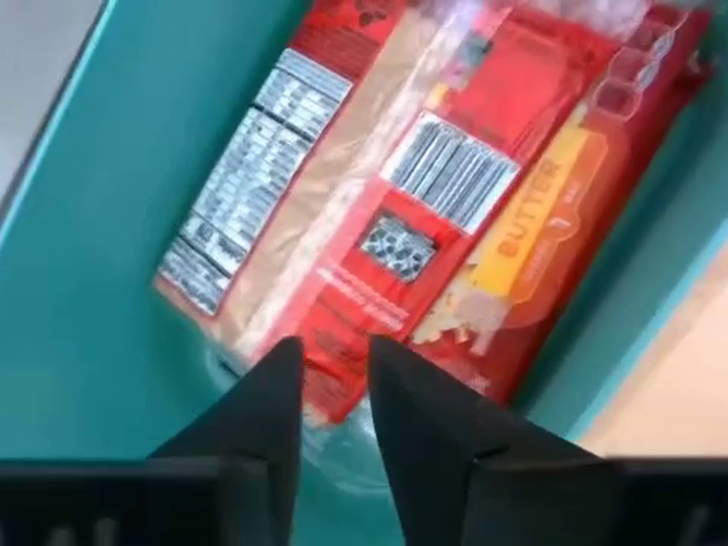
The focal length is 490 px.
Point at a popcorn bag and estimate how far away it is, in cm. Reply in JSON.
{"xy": [443, 197], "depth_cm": 16.9}
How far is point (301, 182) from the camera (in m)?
0.188
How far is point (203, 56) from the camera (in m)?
0.189
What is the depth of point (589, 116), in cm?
15.5
